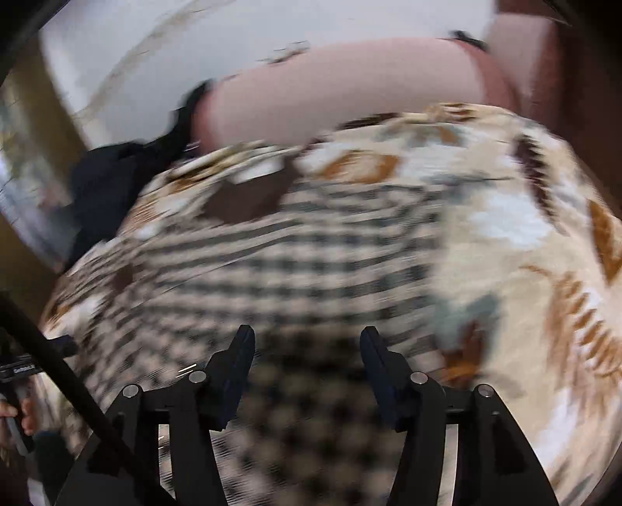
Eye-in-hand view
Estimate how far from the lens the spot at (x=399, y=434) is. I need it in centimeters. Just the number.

11.6

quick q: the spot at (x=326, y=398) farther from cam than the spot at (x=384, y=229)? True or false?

False

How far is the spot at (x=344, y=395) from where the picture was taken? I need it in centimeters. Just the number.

14.6

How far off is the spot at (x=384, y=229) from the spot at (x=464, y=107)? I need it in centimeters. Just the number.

36.1

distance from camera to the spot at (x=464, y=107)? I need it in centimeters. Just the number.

30.2

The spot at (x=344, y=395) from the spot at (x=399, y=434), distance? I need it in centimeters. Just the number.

4.8

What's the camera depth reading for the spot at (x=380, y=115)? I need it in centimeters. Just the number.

38.7

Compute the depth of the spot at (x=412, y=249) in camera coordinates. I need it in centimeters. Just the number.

19.8

